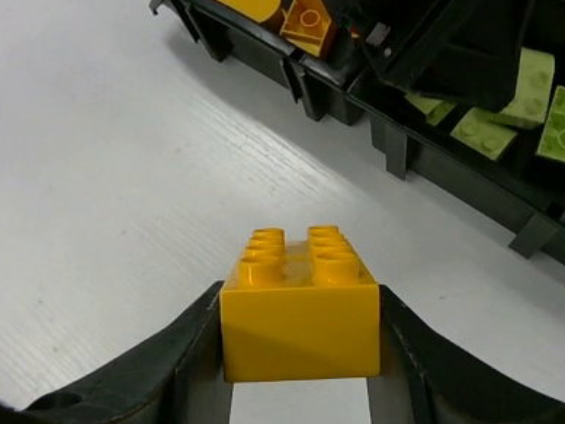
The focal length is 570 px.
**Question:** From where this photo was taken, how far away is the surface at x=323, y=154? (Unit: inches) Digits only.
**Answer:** 15.1

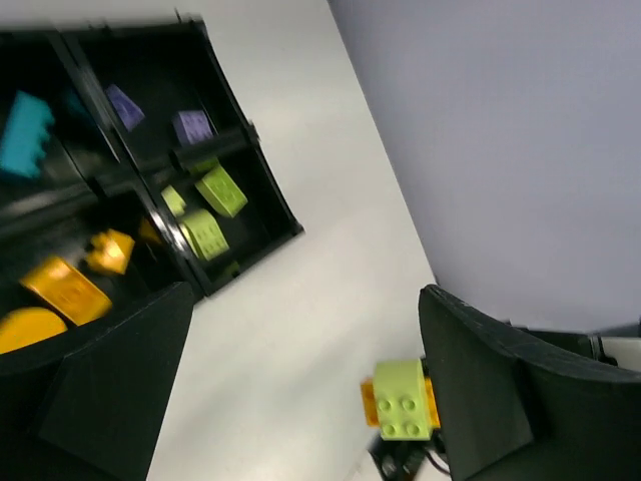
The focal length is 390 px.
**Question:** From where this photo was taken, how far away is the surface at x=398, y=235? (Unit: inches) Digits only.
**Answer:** 27.9

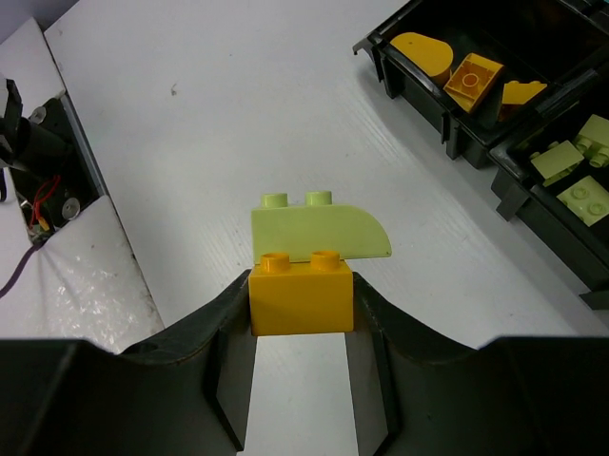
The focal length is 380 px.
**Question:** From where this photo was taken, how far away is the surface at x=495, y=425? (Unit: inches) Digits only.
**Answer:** 1.5

